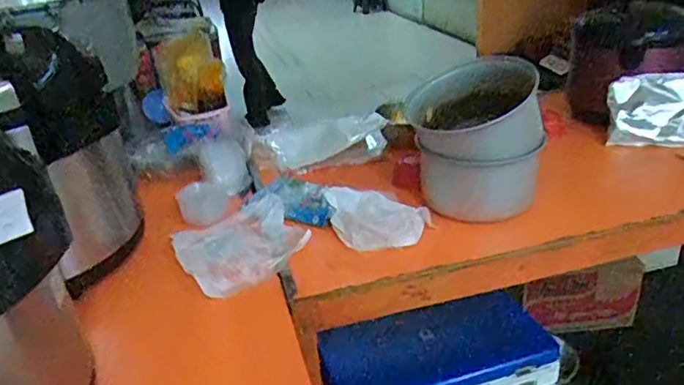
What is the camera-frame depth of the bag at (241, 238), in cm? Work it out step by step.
Edge pixels: (195, 281), (309, 229)
Real size parallel to the image plane ≈ 22.1 cm
Apparent size = √((309 - 195)² + (281 - 229)²) = 125 px
Focal length ≈ 580 px
Distance from the camera = focal length × real size / apparent size = 580 × 22.1 / 125 = 102.5 cm
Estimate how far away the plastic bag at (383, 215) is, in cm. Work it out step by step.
Edge pixels: (324, 197), (430, 211)
Real size parallel to the image plane ≈ 19.1 cm
Apparent size = √((430 - 324)² + (211 - 197)²) = 107 px
Distance from the camera = focal length × real size / apparent size = 580 × 19.1 / 107 = 103.5 cm
